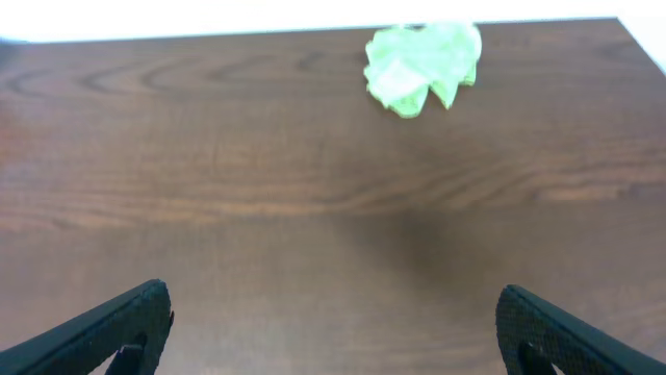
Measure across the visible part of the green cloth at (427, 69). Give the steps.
Physical size ~ 15.2 cm
Edges: (365, 75), (474, 65)
Apparent size = sqrt((474 - 365)**2 + (75 - 65)**2) = 109 px
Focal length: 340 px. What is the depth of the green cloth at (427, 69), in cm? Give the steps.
Depth = focal length * physical size / apparent size = 340 * 15.2 / 109 = 47.4 cm
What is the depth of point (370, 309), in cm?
33.6
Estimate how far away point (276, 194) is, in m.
0.41
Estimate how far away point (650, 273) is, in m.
0.35
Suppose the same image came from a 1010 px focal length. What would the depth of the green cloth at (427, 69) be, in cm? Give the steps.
Depth = focal length * physical size / apparent size = 1010 * 15.2 / 109 = 140.8 cm
